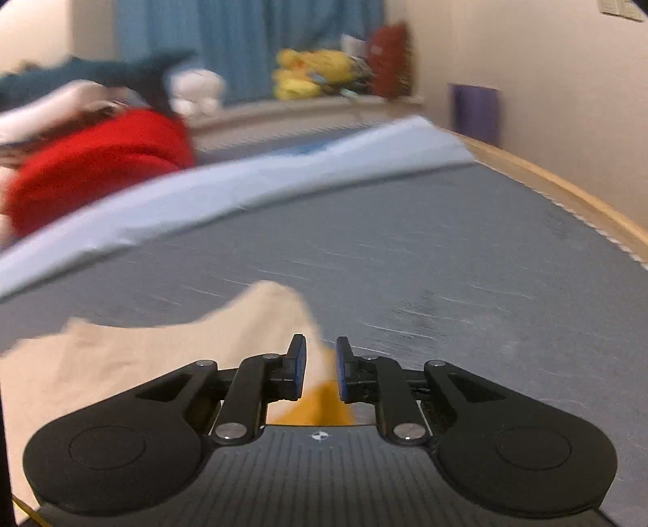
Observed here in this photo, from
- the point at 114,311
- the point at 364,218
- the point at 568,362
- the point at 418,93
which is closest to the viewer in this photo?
the point at 568,362

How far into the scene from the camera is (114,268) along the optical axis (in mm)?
461

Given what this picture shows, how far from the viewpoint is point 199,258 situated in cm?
46.1

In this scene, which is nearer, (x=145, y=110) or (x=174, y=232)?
(x=174, y=232)

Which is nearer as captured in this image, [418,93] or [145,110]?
[145,110]

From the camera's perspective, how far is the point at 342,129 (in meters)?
1.13

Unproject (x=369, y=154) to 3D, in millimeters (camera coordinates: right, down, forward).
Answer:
(116, -289, 706)

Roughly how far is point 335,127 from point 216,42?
3.365ft

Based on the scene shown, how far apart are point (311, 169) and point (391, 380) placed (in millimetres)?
647

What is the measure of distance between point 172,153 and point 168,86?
29.0 cm

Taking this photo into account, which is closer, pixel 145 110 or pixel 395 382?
pixel 395 382

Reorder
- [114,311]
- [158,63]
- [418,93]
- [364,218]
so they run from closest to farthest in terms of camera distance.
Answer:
[114,311] → [364,218] → [158,63] → [418,93]

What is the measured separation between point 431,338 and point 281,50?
1873mm

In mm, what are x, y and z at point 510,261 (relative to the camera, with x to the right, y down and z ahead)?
(280, -15, 390)

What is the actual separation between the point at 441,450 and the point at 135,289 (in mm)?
479

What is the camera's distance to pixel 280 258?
1.454ft

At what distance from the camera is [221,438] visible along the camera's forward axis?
54 millimetres

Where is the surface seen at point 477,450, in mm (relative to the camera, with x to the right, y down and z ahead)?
(31, 35, 47)

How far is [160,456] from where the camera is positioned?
4.4cm

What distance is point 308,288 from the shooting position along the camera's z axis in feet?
1.26

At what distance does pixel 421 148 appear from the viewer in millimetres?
717

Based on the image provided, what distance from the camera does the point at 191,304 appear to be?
0.37 meters

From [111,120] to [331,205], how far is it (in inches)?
25.99
